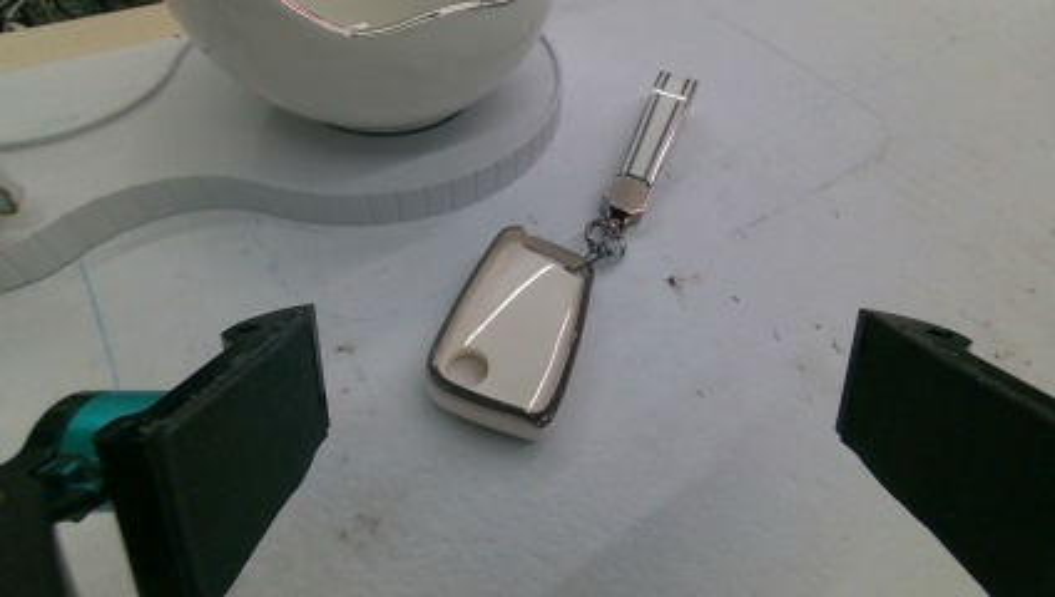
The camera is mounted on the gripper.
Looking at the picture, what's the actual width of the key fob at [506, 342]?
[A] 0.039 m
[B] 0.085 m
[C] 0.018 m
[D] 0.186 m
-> A
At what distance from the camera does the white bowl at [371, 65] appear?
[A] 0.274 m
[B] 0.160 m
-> B
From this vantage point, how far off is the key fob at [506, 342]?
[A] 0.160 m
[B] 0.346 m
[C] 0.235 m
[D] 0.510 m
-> A
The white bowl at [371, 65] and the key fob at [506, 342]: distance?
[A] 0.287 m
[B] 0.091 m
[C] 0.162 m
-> B
